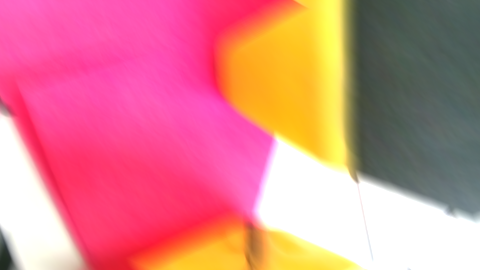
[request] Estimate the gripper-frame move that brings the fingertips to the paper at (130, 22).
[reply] Left by 2.8 cm / up by 5.3 cm / forward by 1.4 cm
